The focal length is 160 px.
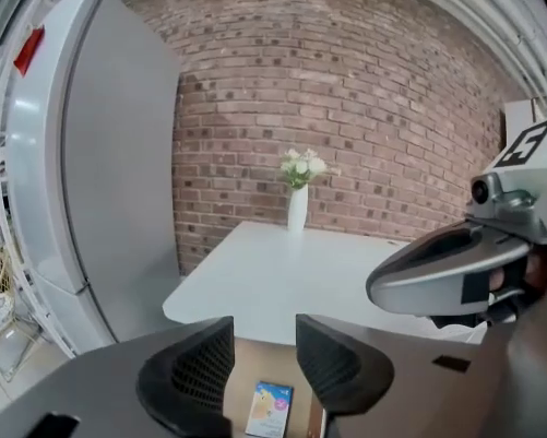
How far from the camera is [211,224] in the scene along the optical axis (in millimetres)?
820

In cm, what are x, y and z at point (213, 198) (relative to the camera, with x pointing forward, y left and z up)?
(78.7, 29.6, 10.6)

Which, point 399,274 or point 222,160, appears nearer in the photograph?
point 399,274

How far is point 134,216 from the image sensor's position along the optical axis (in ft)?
1.587

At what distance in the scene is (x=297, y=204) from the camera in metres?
0.677

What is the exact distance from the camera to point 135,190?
0.480 metres

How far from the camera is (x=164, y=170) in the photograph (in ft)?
2.096

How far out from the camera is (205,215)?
81.0 centimetres

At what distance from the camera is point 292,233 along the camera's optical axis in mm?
708

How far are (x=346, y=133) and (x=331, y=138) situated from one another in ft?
0.253

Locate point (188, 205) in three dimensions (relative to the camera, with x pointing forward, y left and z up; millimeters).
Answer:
(802, 443, 75)

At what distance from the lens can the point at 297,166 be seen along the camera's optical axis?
0.557 m

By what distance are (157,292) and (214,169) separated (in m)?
0.634

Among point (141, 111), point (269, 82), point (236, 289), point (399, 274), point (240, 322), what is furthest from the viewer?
point (269, 82)

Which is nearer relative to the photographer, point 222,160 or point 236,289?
point 236,289

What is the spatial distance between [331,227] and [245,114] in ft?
2.205

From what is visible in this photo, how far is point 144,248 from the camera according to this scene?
1.772 ft

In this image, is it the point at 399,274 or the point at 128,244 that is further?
the point at 128,244

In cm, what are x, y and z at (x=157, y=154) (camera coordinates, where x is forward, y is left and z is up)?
(57.5, 46.9, 27.5)

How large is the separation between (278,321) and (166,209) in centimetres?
70.8

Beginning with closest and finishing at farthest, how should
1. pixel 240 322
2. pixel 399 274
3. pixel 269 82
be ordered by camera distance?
pixel 399 274
pixel 240 322
pixel 269 82

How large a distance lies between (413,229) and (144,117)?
1.355 metres

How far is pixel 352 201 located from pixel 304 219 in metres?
0.270
